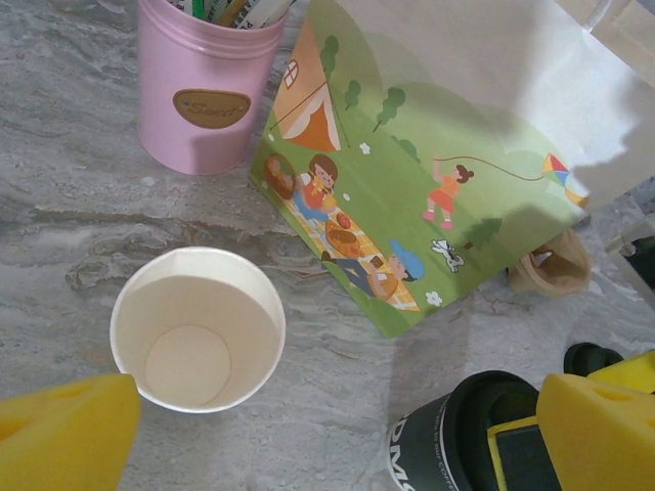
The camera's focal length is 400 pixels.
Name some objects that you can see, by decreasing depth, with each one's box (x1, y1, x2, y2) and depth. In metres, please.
white paper cup: [111, 248, 286, 413], 0.307 m
pink metal bucket: [138, 0, 285, 175], 0.289 m
illustrated paper bag: [252, 0, 655, 337], 0.247 m
black coffee cup: [388, 371, 538, 491], 0.233 m

